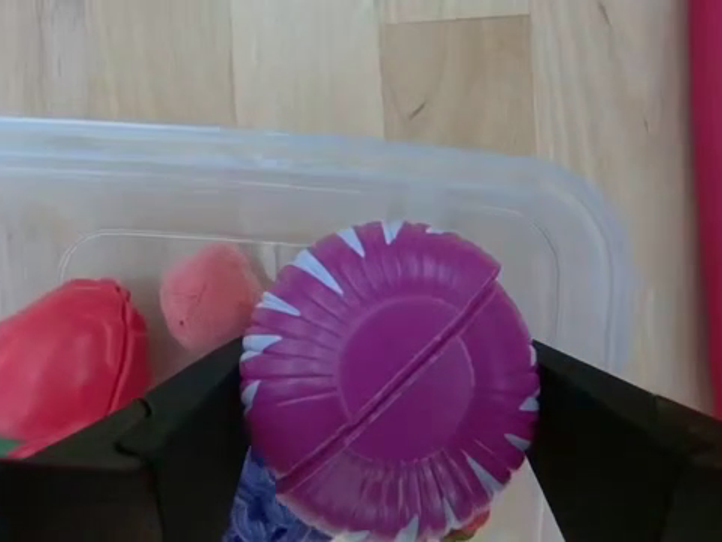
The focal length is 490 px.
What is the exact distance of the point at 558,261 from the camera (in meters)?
0.16

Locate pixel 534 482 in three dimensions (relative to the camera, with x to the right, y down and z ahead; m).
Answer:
(0.056, 0.068, 0.158)

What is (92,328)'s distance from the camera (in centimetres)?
11.9

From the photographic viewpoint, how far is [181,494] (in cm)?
6.6

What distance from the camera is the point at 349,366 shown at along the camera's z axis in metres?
0.08

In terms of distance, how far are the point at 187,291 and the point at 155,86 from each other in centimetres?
7.2

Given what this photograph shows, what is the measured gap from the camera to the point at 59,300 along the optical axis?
0.12 meters

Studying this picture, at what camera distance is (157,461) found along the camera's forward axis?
5.9cm

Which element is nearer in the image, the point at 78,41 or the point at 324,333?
the point at 324,333

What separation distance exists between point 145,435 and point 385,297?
0.134 feet

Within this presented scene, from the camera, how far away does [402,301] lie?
0.263 feet

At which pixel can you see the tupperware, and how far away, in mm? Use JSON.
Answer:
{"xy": [576, 258], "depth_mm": 158}

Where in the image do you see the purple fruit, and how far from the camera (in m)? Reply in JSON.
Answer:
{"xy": [384, 375], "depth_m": 0.078}

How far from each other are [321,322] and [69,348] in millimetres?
74

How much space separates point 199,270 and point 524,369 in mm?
87

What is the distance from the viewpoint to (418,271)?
0.267 feet

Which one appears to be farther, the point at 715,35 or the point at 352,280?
the point at 715,35

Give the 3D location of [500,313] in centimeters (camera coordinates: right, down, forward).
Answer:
(2.3, 0.7, 8.2)
